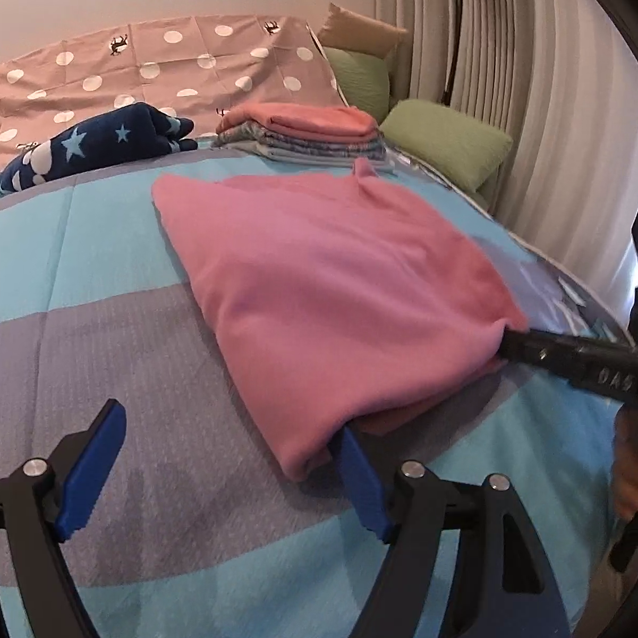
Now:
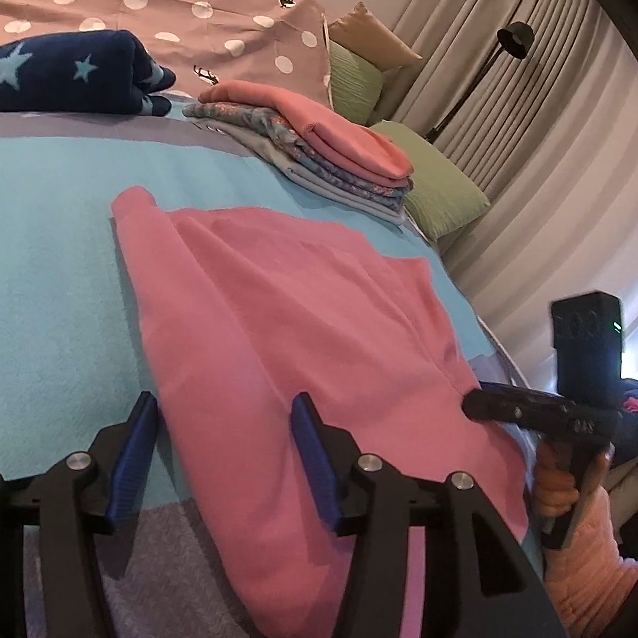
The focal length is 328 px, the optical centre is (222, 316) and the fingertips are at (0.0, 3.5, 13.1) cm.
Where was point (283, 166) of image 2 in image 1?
[267, 153]
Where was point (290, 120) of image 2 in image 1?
[259, 121]
